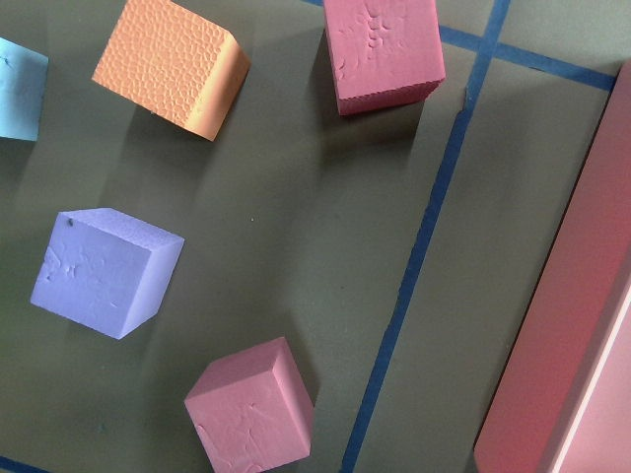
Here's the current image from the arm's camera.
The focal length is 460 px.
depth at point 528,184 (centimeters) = 31.1
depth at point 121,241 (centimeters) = 27.0
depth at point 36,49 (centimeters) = 31.8
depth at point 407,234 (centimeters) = 31.8
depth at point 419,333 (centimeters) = 32.4
